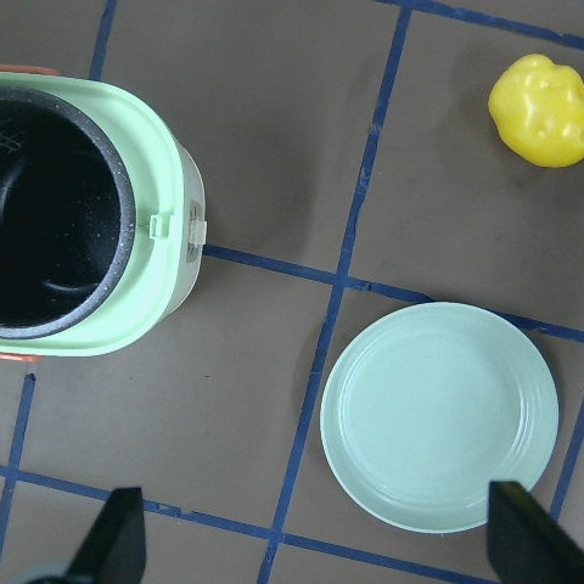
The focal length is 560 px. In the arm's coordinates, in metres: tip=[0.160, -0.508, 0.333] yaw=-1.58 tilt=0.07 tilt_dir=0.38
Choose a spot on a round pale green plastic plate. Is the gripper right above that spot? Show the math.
Round pale green plastic plate: at (439, 402)
Going straight down, the gripper lands at: (295, 347)
Gap right in the picture ≈ 0.125 m
Gap up in the picture ≈ -0.050 m
Picture right, in the arm's axes = (cos(yaw), sin(yaw)) = (cos(-1.58), sin(-1.58)) = (-0.009, -1.000)
Picture up, in the arm's axes = (-sin(yaw), cos(yaw)) = (1.000, -0.009)
Move = gap right · picture right + gap up · picture up = 0.125 · (-0.009, -1.000) + (-0.050) · (1.000, -0.009) = (-0.051, -0.125) m
Target = tip + move = (0.160, -0.508) + (-0.051, -0.125) = (0.109, -0.633) m
Distance to move = √((-0.051)² + (-0.125)²) = 0.135 m
Lined up (within 0.02 m)? 0.135 ≥ 0.02, so no
